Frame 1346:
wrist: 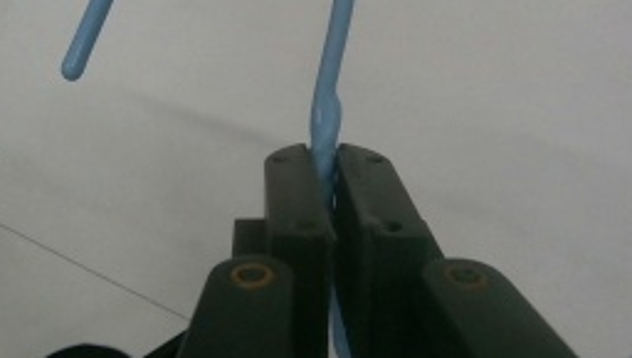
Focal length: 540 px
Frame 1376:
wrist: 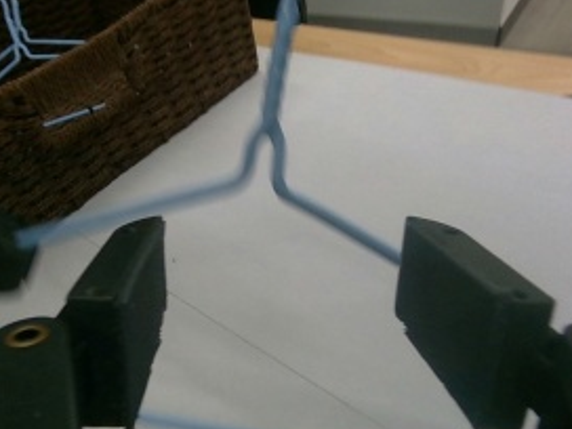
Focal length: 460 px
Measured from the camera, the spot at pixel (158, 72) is 0.37m away.
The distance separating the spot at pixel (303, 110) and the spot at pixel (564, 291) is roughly 0.24m.
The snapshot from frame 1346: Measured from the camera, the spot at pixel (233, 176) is 0.18m away.
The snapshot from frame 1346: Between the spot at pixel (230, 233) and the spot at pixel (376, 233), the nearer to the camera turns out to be the spot at pixel (376, 233).
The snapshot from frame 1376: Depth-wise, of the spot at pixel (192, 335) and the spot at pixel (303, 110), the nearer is the spot at pixel (192, 335).
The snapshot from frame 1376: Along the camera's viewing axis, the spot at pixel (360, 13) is 1.83m out.
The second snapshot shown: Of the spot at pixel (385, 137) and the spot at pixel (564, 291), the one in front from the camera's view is the spot at pixel (564, 291).
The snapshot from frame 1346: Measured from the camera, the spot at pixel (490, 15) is 0.19m away.
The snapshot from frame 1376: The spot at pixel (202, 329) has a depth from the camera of 0.26m.
